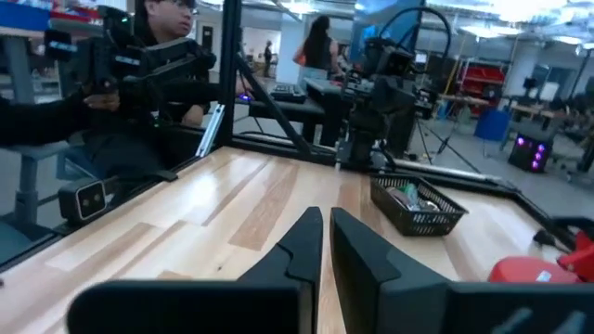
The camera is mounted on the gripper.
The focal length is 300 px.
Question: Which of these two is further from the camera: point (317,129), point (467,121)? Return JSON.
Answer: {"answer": "point (467,121)"}

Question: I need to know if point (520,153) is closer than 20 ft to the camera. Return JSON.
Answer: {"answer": true}

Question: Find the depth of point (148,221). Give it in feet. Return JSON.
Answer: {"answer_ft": 1.4}

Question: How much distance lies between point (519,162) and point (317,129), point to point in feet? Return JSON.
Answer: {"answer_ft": 14.5}

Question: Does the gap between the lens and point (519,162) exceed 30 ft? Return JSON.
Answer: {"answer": false}

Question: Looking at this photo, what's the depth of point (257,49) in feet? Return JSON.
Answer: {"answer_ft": 13.2}

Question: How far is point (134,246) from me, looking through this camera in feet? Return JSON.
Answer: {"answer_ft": 1.2}

